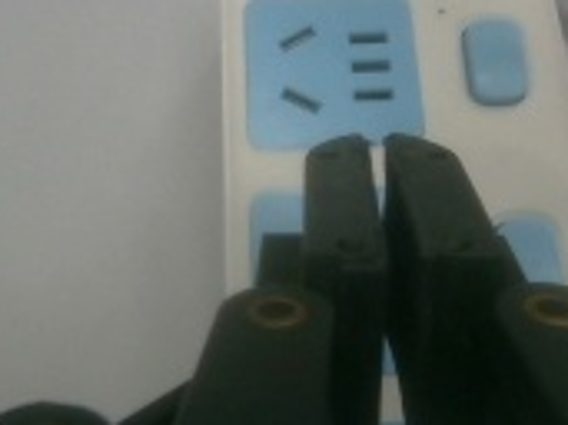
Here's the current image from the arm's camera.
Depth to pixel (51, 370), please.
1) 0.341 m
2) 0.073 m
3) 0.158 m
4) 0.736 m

3

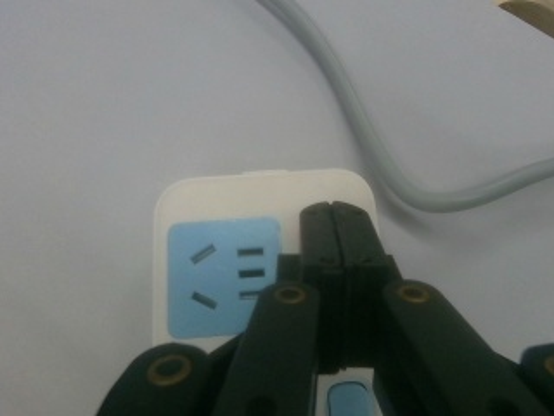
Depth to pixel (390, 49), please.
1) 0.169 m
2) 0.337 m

1

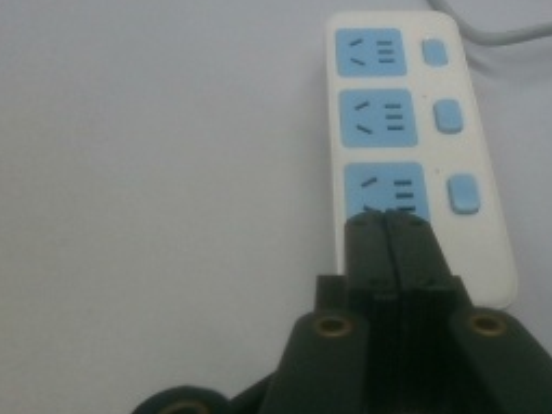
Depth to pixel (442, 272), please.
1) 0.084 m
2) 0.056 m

1

